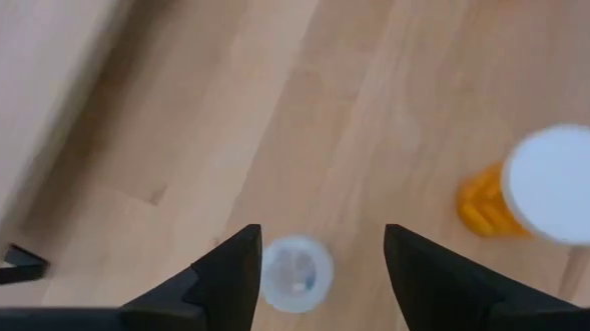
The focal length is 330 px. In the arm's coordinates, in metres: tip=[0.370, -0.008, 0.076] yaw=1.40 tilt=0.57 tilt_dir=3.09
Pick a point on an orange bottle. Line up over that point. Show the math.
Orange bottle: pixel (556, 190)
Spot straight below the gripper: (320, 245)
Error right in the picture: about 0.088 m
Error up in the picture: about 0.019 m
Picture right, in the arm's axes = (cos(yaw), sin(yaw)) = (cos(1.40), sin(1.40)) = (0.170, 0.985)
Picture up, in the arm's axes = (-sin(yaw), cos(yaw)) = (-0.985, 0.170)
Move = error right * picture right + error up * picture up = 0.088 * (0.170, 0.985) + 0.019 * (-0.985, 0.170) = (-0.004, 0.090) m
Target = tip + move = (0.370, -0.008) + (-0.004, 0.090) = (0.366, 0.082) m
Distance to move = sqrt((-0.004)^2 + 0.090^2) = 0.090 m
Lined up before the move (within 0.02 m)? 0.090 >= 0.02, so no
